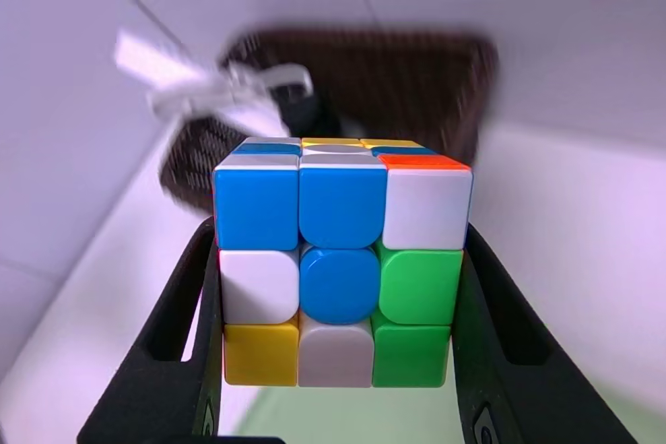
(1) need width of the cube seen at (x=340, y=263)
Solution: about 21 millimetres
